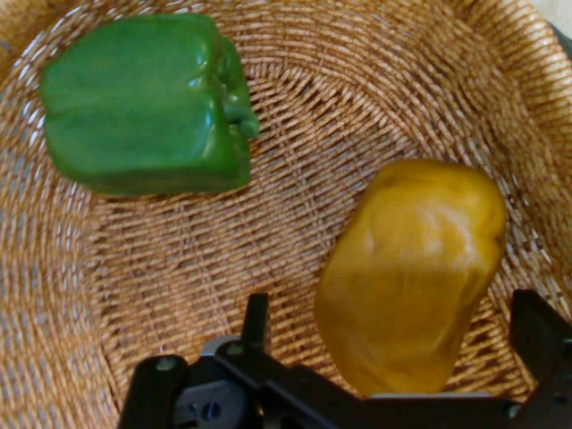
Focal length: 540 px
the glossy green pepper at <142, 103> z distance from camera	198mm.
the yellow bell pepper at <410, 267> z distance from camera	185mm.
pixel <165, 186> z distance from camera	224mm.
pixel <197, 36> z distance from camera	200mm.
pixel <170, 293> z distance from camera	257mm.
pixel <367, 370> z distance from camera	193mm.
closer to camera (pixel <400, 103> vs pixel <443, 37>)	Pixel <443, 37>.
